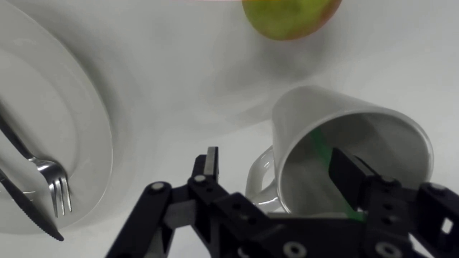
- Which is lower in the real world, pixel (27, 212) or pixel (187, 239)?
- pixel (187, 239)
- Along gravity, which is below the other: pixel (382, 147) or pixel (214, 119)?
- pixel (214, 119)
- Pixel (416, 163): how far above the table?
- 10.1 centimeters
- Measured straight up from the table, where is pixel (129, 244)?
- 17.7 centimeters
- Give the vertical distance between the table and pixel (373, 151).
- 7.2 centimeters
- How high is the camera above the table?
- 23.6 centimeters
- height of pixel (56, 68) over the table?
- 1.7 centimeters
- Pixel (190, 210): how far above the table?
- 14.6 centimeters
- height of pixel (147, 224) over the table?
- 16.7 centimeters
